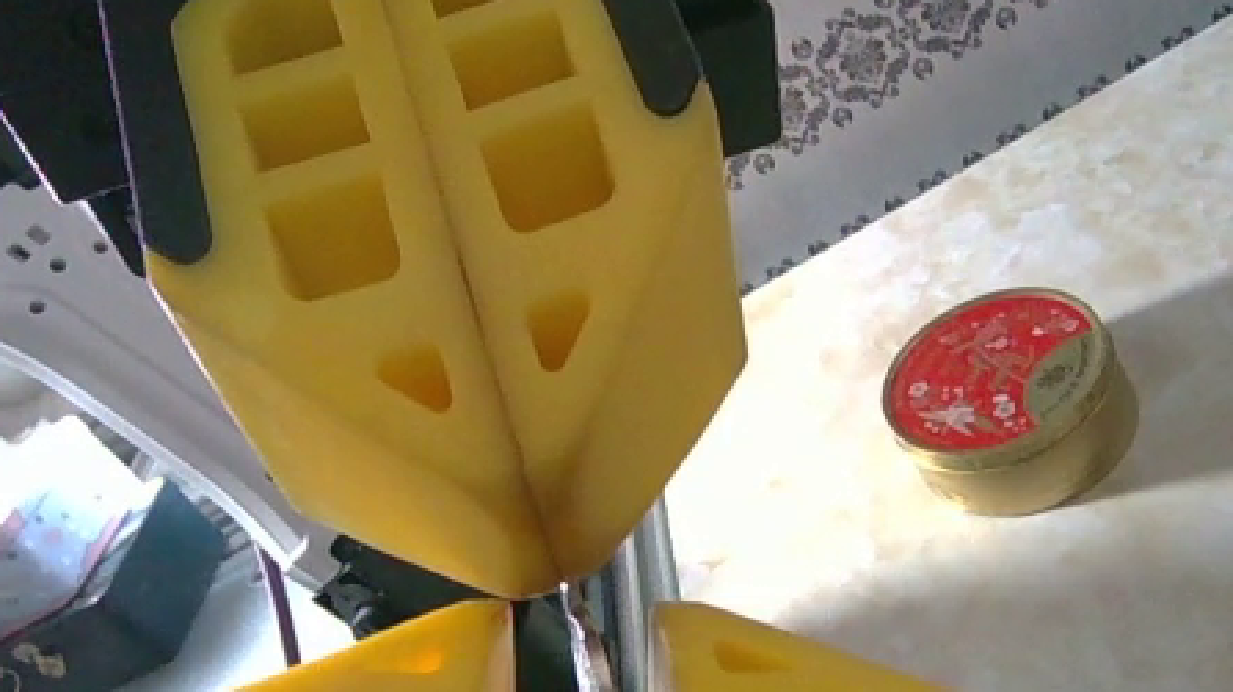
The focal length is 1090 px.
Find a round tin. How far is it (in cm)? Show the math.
Location: (1008, 398)
Edges: (911, 453), (1113, 352)
Apparent size = √((1113 - 911)² + (453 - 352)²) = 226 px
Physical size ≈ 8.9 cm
Depth = focal length × physical size / apparent size = 1090 × 8.9 / 226 = 42.9 cm
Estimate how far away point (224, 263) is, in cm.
9.0
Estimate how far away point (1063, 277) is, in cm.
54.0
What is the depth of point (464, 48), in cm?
9.9
